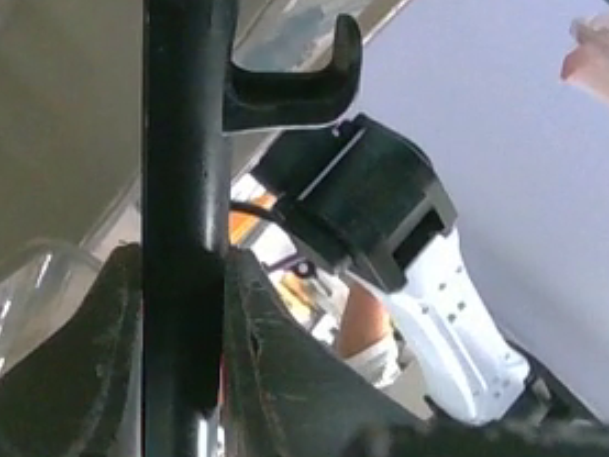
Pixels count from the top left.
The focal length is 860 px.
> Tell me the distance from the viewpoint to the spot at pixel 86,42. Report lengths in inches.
8.2in
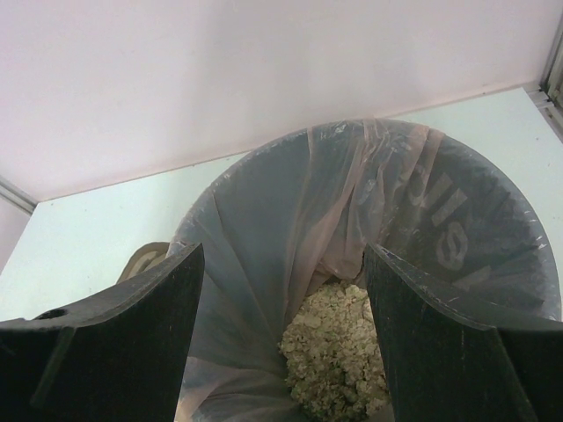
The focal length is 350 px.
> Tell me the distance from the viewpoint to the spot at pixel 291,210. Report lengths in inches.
12.5in
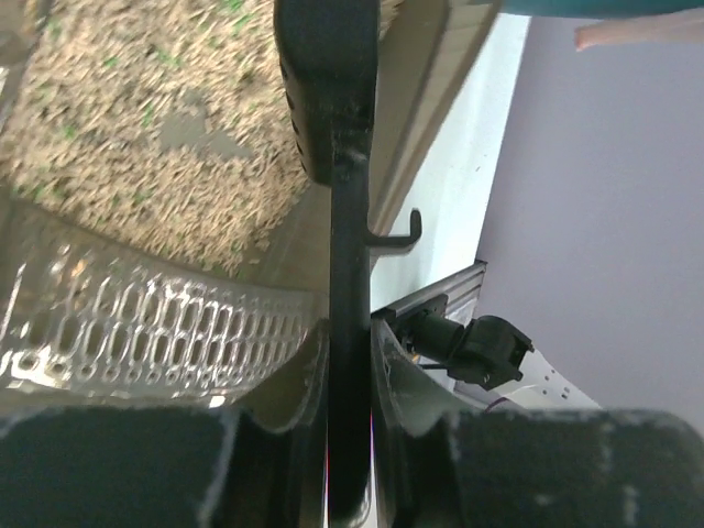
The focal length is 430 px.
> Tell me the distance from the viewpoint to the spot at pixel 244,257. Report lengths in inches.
12.2in
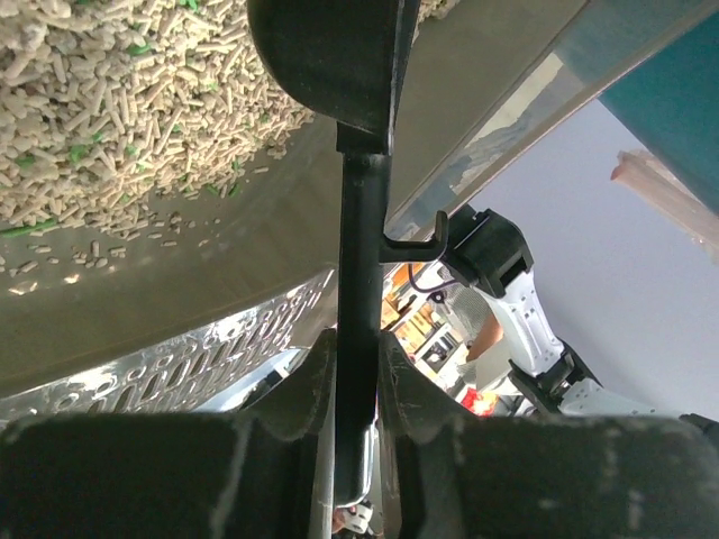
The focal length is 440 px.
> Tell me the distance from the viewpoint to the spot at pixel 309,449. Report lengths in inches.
2.4in
